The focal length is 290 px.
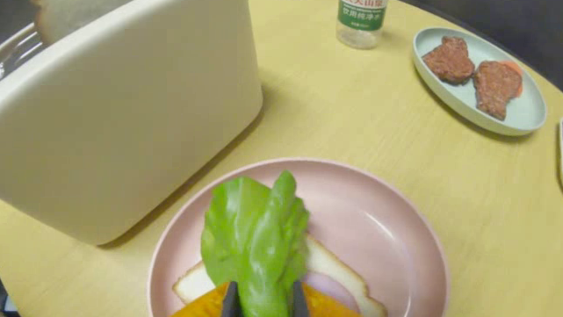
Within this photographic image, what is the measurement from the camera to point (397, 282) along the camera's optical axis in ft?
0.576

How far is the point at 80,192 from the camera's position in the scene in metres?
0.147

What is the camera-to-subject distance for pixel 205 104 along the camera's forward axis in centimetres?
19.4

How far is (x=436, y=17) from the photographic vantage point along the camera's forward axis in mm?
427

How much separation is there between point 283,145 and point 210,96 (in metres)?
0.094

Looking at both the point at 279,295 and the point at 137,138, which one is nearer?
the point at 279,295

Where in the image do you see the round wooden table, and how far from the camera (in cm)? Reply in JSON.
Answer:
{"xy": [494, 233], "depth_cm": 20.6}

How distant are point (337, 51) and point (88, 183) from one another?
32.6 cm

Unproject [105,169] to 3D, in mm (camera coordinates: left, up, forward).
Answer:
(108, -7, 155)

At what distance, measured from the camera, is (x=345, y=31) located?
0.327 m

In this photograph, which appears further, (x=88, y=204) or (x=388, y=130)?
(x=388, y=130)

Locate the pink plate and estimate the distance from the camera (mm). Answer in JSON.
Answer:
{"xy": [397, 224], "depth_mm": 193}

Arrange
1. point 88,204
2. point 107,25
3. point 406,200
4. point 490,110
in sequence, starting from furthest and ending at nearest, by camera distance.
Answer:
point 490,110 → point 406,200 → point 88,204 → point 107,25

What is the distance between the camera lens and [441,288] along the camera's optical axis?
0.506ft

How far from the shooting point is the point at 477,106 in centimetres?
27.6

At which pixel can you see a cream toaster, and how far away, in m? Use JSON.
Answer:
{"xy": [116, 110], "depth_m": 0.136}

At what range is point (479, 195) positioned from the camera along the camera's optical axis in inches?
8.98

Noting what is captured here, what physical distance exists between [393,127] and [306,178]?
12.3 cm

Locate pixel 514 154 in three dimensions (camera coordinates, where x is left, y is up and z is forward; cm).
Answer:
(-26.8, 1.0, 25.1)

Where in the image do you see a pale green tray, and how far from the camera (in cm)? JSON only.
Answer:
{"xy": [516, 114], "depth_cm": 27.0}

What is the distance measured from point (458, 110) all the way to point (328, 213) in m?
0.200

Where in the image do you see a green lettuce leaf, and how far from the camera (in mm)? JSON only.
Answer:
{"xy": [256, 241], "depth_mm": 140}
